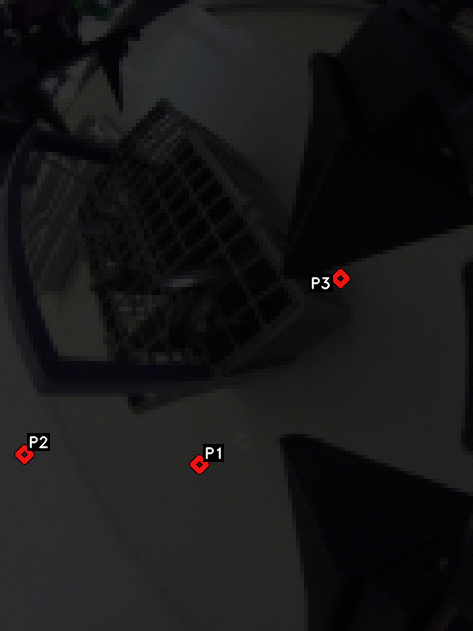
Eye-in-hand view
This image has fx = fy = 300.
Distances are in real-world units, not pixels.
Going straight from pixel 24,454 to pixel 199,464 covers 41.0 centimetres.
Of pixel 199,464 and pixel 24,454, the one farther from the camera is pixel 24,454.
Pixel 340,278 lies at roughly 23.6 centimetres from the camera.
